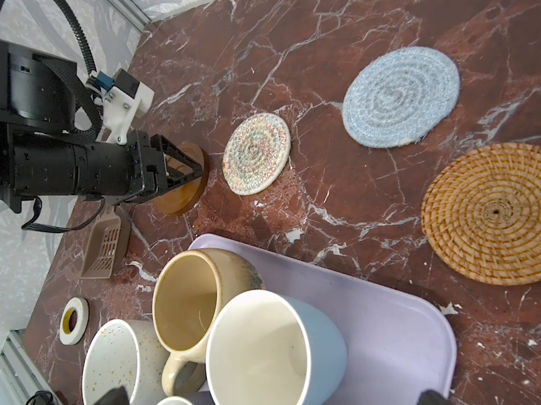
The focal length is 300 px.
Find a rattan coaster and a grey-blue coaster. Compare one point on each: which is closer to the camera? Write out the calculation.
Rattan coaster: at (510, 203), depth ≈ 23.0 cm
Grey-blue coaster: at (401, 96), depth ≈ 29.9 cm
Comparison: 23.0 < 29.9
Closer: rattan coaster
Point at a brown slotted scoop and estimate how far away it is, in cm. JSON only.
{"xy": [100, 258], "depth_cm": 52.5}
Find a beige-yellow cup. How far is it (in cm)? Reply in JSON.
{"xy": [203, 277], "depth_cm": 30.6}
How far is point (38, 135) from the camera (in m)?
0.288
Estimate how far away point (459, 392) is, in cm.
22.0
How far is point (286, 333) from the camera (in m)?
0.287
